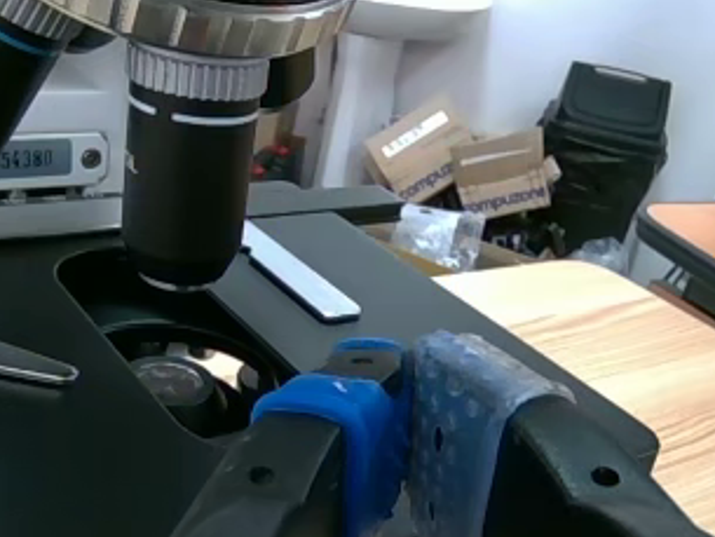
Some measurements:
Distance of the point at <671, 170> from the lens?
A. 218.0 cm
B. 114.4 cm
A
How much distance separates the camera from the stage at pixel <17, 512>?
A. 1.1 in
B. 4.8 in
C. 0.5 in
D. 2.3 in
B
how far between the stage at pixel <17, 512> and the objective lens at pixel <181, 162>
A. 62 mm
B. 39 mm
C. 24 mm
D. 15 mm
A
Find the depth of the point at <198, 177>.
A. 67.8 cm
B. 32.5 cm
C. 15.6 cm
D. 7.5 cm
C
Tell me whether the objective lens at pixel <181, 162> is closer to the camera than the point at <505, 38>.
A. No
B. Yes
B
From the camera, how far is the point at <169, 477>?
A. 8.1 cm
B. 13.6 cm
B
